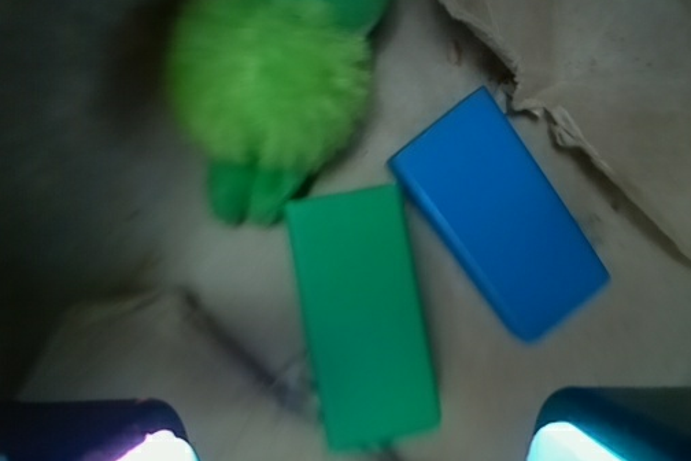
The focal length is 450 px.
the green block located at (351, 251) size along longest axis: 6.1cm
the green block located at (351, 251) width estimate: 2.9cm
spatial distance the green block located at (351, 251) to the blue block located at (468, 170): 3.5cm
estimated depth of the blue block located at (468, 170): 11.1cm
